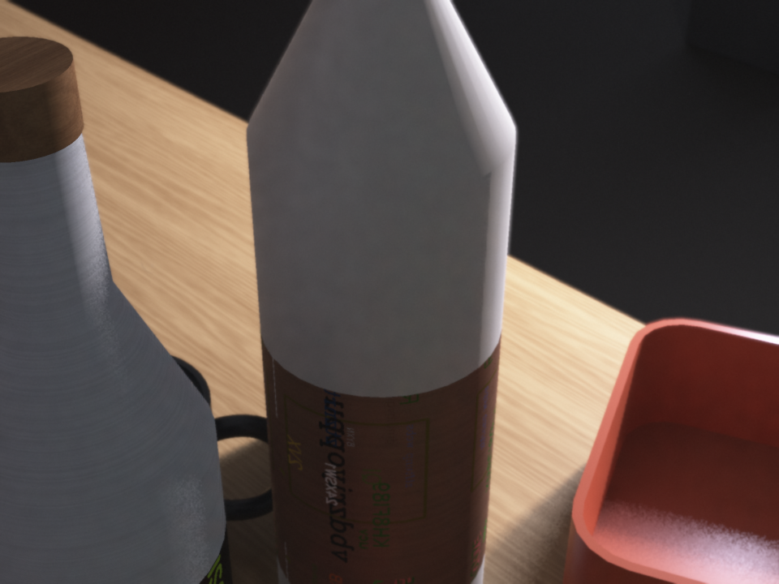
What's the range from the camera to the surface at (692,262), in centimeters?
The camera is 205.9cm from the surface at (692,262).
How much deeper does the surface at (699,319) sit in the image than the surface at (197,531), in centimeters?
The surface at (699,319) is farther by 159.6cm.
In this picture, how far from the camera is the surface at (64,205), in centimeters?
27.6cm.
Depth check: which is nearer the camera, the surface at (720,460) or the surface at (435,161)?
The surface at (435,161) is in front.
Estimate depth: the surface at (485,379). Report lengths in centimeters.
It's 41.9cm away.
